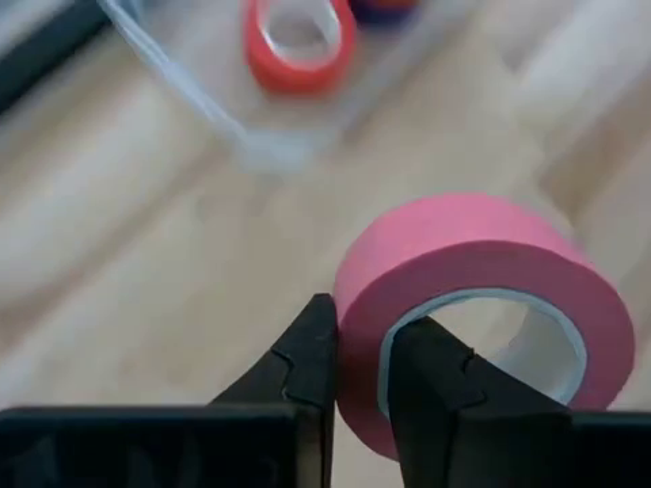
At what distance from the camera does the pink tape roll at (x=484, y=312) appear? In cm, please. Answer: 26.6cm or so.
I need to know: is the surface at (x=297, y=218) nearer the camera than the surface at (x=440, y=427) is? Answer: No.
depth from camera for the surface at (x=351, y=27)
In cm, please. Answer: About 24.3cm.
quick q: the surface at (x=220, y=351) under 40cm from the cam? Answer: Yes.
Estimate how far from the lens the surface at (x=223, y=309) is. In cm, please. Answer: 24.3cm, roughly.
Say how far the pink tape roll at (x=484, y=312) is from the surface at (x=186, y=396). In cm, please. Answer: That's roughly 17.9cm.
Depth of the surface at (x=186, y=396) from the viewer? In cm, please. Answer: Approximately 23.5cm.
